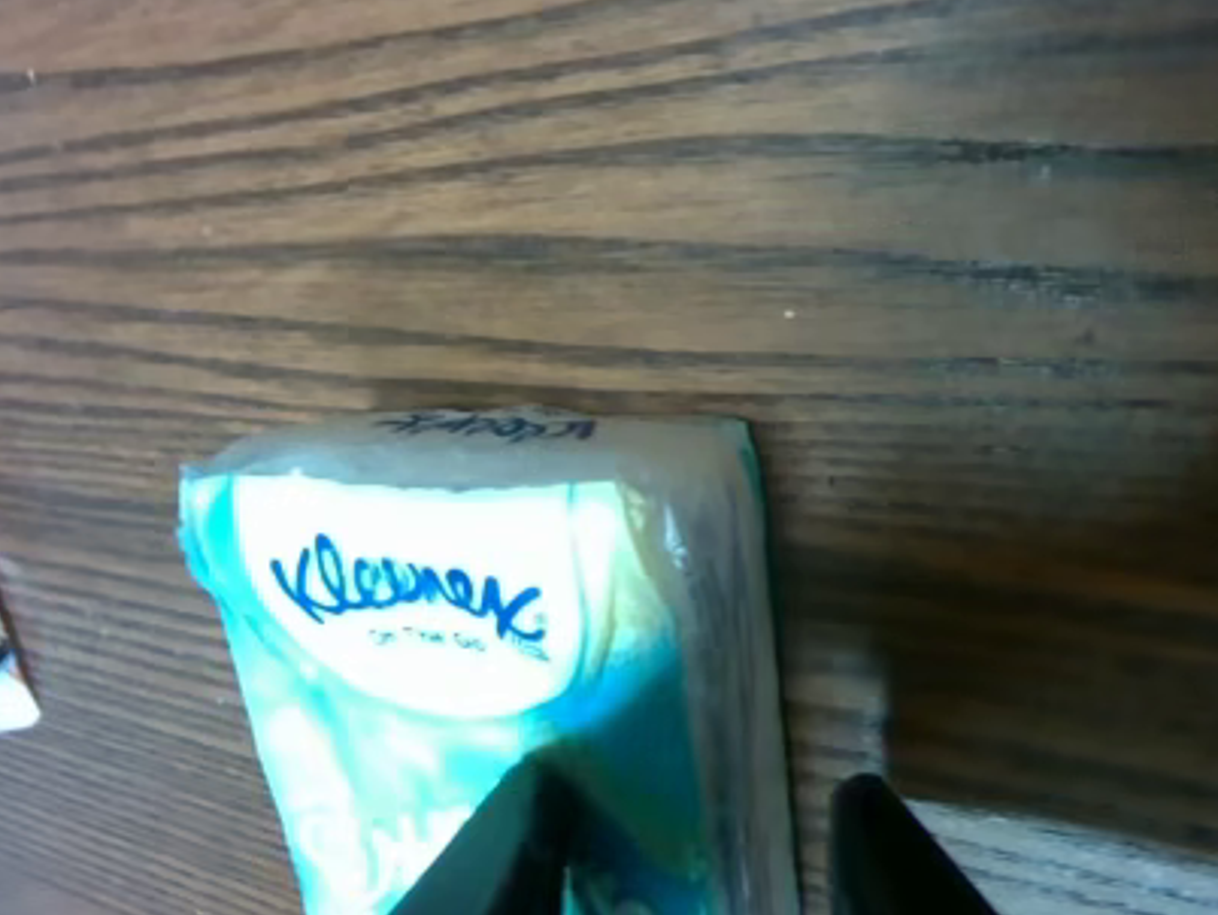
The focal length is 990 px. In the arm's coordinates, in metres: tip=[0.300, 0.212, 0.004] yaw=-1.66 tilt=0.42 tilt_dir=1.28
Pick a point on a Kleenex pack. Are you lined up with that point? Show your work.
Kleenex pack: pixel (480, 683)
Spot straight below the gripper: (726, 822)
Offset right in the image ≈ -0.020 m
Offset up in the image ≈ 0.015 m
Image right, in the arm's axes = (cos(yaw), sin(yaw)) = (cos(-1.66), sin(-1.66)) = (-0.089, -0.996)
Image up, in the arm's axes = (-sin(yaw), cos(yaw)) = (0.996, -0.089)
Move = offset right × image right + offset up × image up = -0.020 × (-0.089, -0.996) + 0.015 × (0.996, -0.089) = (0.017, 0.019) m
New position = tip + move = (0.300, 0.212) + (0.017, 0.019) = (0.317, 0.231) m
Length of the move = √(0.017² + 0.019²) = 0.025 m
Lined up (within 0.02 m)? 0.025 ≥ 0.02, so no
